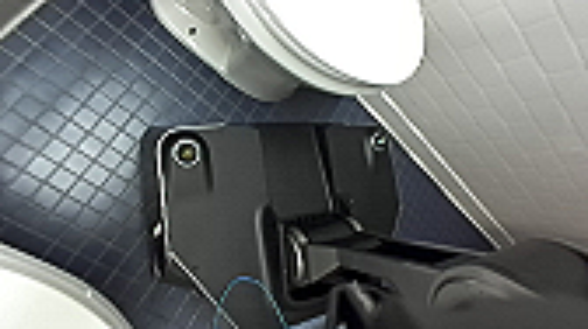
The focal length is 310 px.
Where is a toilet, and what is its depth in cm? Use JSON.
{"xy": [337, 47], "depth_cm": 59.3}
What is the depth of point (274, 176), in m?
0.772
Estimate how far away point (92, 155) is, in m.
0.795
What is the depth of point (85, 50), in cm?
79.6
